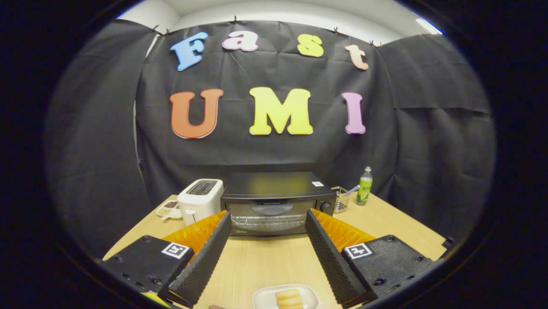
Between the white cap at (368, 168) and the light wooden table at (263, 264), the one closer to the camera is the light wooden table.
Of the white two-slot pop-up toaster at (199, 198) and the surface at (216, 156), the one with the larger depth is the surface at (216, 156).
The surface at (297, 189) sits 0.429 m from the camera.
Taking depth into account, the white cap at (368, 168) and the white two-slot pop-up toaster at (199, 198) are 0.659 m apart.
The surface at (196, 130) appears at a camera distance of 0.734 m.
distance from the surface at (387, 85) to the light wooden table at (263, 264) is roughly 1.445 m
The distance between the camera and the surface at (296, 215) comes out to 0.398 m.
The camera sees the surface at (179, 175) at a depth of 0.729 m.
